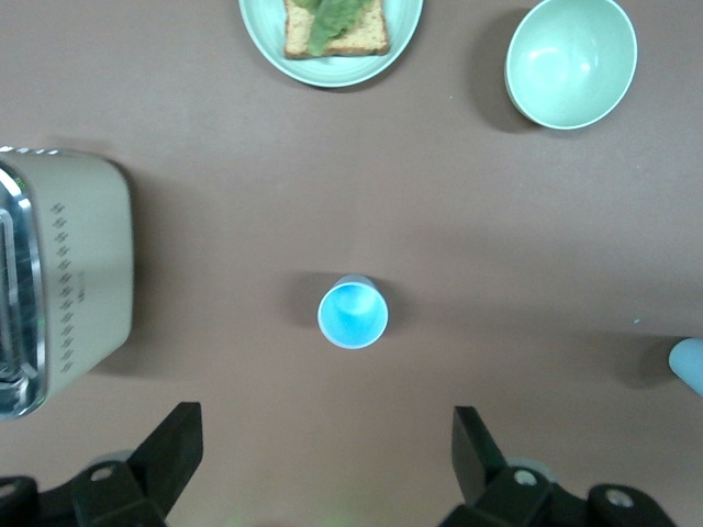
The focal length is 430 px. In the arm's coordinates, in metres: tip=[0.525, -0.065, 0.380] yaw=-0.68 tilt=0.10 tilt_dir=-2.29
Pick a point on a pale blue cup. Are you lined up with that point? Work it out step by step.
Pale blue cup: at (353, 313)
Going straight down, the gripper lands at: (348, 260)
Gap right in the image ≈ 0.005 m
Gap up in the image ≈ -0.070 m
Image right, in the arm's axes = (cos(yaw), sin(yaw)) = (cos(-0.68), sin(-0.68)) = (0.778, -0.629)
Image up, in the arm's axes = (-sin(yaw), cos(yaw)) = (0.629, 0.778)
Move = gap right · image right + gap up · image up = 0.005 · (0.778, -0.629) + (-0.070) · (0.629, 0.778) = (-0.040, -0.058) m
Goal = tip + move = (0.525, -0.065) + (-0.040, -0.058) = (0.485, -0.123) m
Length of the move = √((-0.040)² + (-0.058)²) = 0.070 m
Lined up (within 0.02 m)? 0.070 ≥ 0.02, so no
